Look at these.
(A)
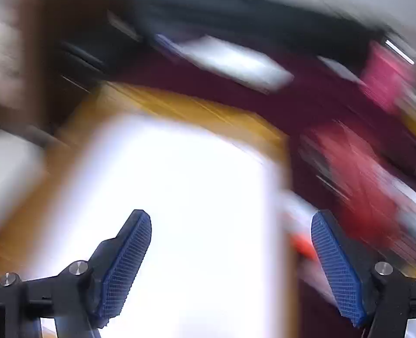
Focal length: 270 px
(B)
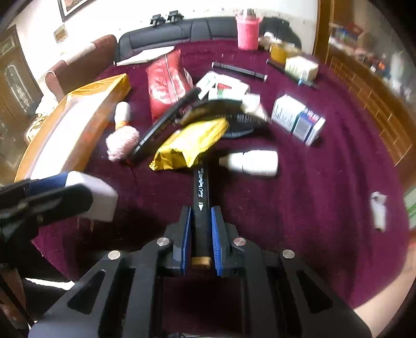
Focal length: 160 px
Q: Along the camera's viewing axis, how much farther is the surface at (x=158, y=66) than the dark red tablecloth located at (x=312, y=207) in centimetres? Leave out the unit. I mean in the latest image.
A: 10.0
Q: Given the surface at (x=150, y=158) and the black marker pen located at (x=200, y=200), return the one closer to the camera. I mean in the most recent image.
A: black marker pen located at (x=200, y=200)
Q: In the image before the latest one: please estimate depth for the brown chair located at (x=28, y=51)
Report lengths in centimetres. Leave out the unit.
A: 88.9
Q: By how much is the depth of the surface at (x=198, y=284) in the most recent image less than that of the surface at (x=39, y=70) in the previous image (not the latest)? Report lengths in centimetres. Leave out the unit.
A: 82.5
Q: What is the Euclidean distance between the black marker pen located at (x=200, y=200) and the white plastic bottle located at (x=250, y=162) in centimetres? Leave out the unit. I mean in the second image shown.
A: 7.5
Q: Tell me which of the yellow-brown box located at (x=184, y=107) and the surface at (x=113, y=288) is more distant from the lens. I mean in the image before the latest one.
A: yellow-brown box located at (x=184, y=107)
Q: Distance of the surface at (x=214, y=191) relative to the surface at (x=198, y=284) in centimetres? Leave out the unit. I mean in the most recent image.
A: 10.1
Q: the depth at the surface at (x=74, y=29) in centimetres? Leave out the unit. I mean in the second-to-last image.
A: 105.6
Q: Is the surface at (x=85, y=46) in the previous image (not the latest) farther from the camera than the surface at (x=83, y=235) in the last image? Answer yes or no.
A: yes
